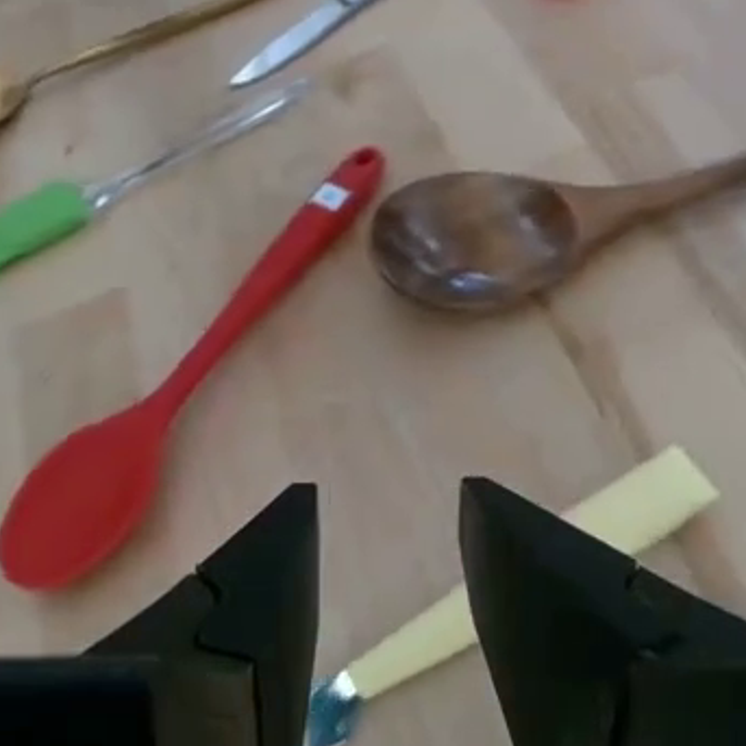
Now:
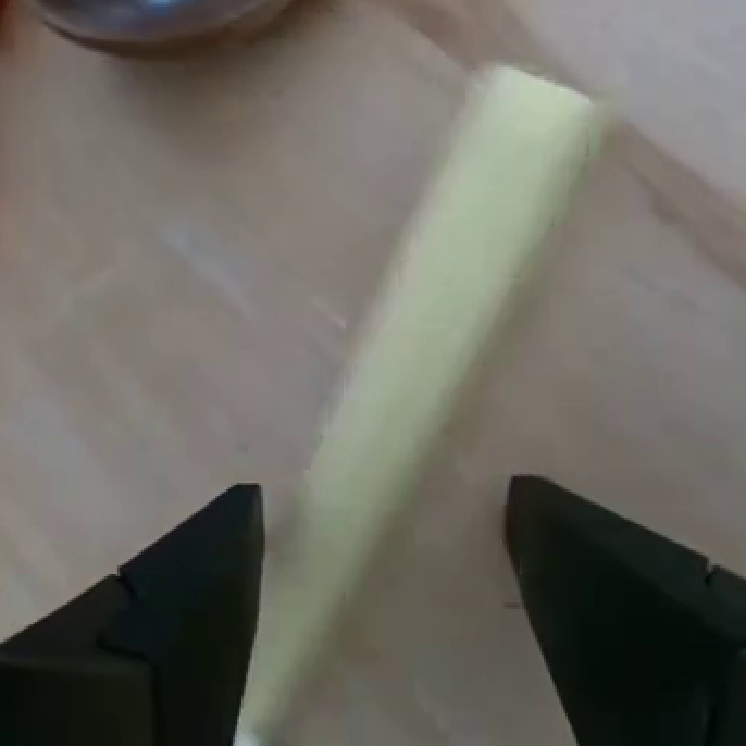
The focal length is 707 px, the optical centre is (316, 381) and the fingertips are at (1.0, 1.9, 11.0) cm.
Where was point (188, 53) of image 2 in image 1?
[433, 307]
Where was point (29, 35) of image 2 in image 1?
[348, 257]
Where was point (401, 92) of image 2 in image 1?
[544, 380]
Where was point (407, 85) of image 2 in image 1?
[548, 378]
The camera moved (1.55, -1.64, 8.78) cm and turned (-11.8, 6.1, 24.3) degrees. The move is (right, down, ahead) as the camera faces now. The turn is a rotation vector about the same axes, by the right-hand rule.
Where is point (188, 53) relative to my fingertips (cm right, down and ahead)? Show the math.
Match in image 1: (433, 307)
Lens distortion: small
With the camera's turn undone = (433, 307) rotated by (11.8, -6.1, -24.3) degrees = (289, 132)
Parallax in x = 289 - 188 = 101 px
Pixels from centre = 289 - 316 = -27 px
Depth = (focal length × move right - pixels from centre × move ahead) / parallax = (707 × 1.55 - (-27) × 8.78) / 101 = (1095.85 - (-237.06)) / 101 = 1332.91 / 101 = 13.2 cm
Right of the camera = (x - centre x) × depth / focal length = (188 - 316) × 13.2 / 707 = -2.4 cm
Down from the camera = (y - centre y) × depth / focal length = (53 - 381) × 13.2 / 707 = -6.1 cm
Offset = (right, down, depth) - fingertips = (-2.4, -6.1, 13.2) - (1.0, 1.9, 11.0) = (-3.4, -8.0, 2.2) cm
Is that point where the fingertips would close? no
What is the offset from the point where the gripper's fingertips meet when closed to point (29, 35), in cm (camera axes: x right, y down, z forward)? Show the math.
Match in image 1: (348, 257)
Lens distortion: small
With the camera's turn undone = (348, 257) rotated by (11.8, -6.1, -24.3) degrees = (185, 116)
Parallax in x = 185 - 29 = 156 px
Pixels from centre = 185 - 316 = -131 px
Depth = (focal length × move right - pixels from centre × move ahead) / parallax = (707 × 1.55 - (-131) × 8.78) / 156 = (1095.85 - (-1150.18)) / 156 = 2246.03 / 156 = 14.4 cm
Right of the camera = (x - centre x) × depth / focal length = (29 - 316) × 14.4 / 707 = -5.8 cm
Down from the camera = (y - centre y) × depth / focal length = (35 - 381) × 14.4 / 707 = -7.0 cm
Offset = (right, down, depth) - fingertips = (-5.8, -7.0, 14.4) - (1.0, 1.9, 11.0) = (-6.8, -8.9, 3.4) cm
Is that point where the fingertips would close? no
